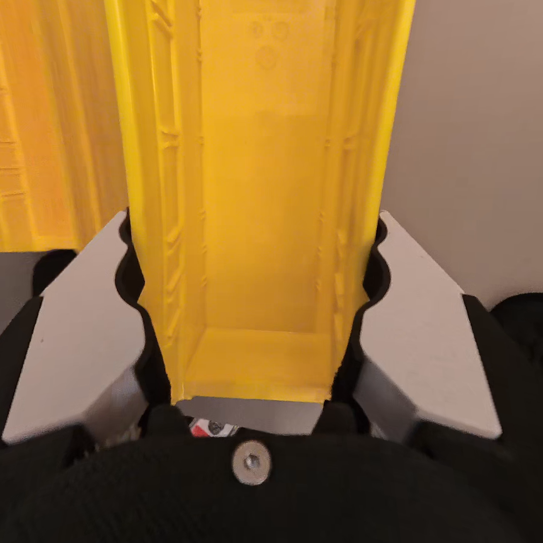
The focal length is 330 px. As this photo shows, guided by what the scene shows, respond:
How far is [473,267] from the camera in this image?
327 mm

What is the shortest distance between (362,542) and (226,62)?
0.647 feet

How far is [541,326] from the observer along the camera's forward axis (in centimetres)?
31.7

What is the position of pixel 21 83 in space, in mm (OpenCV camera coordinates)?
(-231, -176, 276)

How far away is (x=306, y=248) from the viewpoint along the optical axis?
21.5 cm

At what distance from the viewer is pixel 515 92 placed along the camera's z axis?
0.887 ft

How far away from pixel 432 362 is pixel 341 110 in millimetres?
128

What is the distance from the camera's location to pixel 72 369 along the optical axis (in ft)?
0.228

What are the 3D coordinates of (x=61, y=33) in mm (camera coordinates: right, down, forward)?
(-151, -171, 210)

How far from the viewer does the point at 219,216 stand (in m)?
0.204

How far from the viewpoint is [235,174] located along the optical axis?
0.195 meters

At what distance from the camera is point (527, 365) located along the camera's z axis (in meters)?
0.074

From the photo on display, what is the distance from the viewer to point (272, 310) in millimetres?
231

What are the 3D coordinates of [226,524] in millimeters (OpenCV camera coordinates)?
(-6, 33, 49)
